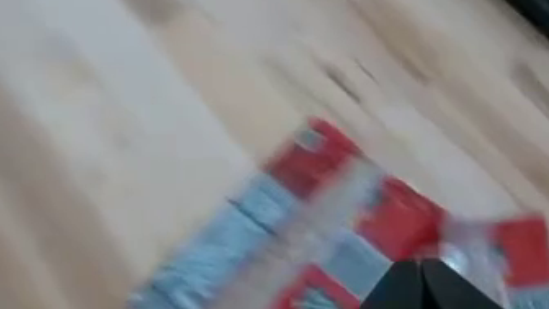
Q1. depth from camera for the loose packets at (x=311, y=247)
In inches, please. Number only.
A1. 12.4

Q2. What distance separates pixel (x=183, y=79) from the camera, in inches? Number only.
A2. 14.9

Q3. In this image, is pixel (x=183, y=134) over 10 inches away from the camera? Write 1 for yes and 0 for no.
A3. 1

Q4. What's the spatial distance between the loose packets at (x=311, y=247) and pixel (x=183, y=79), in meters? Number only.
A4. 0.148

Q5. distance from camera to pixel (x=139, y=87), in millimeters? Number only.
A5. 377

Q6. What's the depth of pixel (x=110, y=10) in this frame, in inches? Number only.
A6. 16.1

